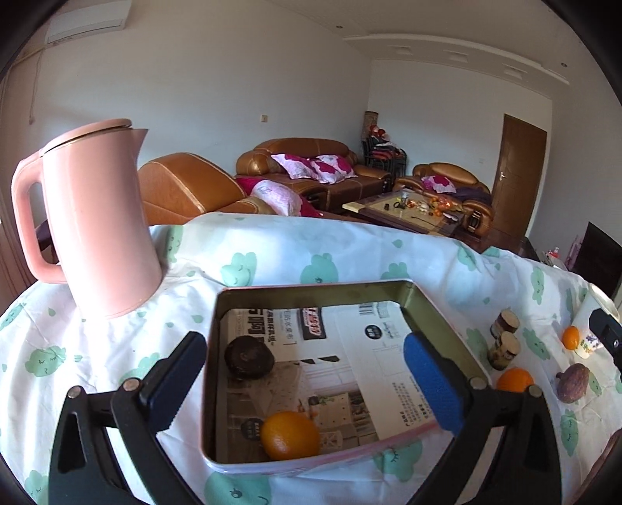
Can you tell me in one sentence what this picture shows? An open gripper reaches over a newspaper-lined tray with an orange and a dark round item in it, on a cloth with green prints beside a pink jug, with brown leather sofas in the living room behind.
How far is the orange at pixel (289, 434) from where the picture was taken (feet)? approximately 0.4 feet
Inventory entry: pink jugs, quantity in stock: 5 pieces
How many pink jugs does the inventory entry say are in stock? The entry lists 5 pieces in stock.
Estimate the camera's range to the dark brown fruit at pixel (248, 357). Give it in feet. approximately 0.6 feet
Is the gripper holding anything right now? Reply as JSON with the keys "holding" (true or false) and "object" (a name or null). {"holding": false, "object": null}
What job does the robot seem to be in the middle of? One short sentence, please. It seems to be picking up or placing fruit in a tray on the table.
